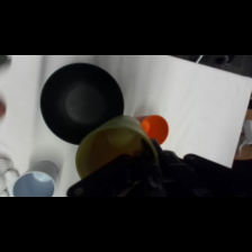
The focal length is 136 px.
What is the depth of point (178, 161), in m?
0.106
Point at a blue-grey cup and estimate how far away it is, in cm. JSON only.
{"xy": [34, 182], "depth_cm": 33.5}
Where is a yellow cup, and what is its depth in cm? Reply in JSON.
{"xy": [114, 151], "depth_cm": 19.9}
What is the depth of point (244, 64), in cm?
133.1
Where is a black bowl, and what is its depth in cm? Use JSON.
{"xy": [82, 103], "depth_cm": 35.0}
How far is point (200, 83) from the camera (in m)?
0.443
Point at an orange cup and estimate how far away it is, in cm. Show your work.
Position in the image: (155, 127)
Opposite edges: (148, 116), (164, 139)
Size in pixels = sqrt((164 - 148)**2 + (139 - 116)**2) = 28 px
Physical size ~ 7.7 cm
Distance = focal length * physical size / size in pixels = 136 * 7.7 / 28 = 37.4 cm
